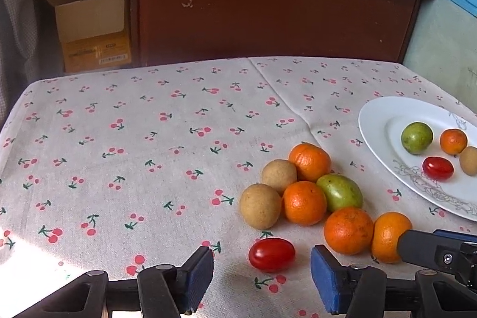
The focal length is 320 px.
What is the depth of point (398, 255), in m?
0.176
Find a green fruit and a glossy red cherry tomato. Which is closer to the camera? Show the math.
Green fruit: at (341, 190), depth ≈ 20.8 cm
Glossy red cherry tomato: at (437, 167), depth ≈ 25.2 cm
Depths: 20.8 < 25.2
Answer: green fruit
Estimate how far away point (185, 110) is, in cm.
29.2
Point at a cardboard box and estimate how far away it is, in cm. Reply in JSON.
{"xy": [91, 12], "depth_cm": 40.6}
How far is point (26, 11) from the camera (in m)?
0.338
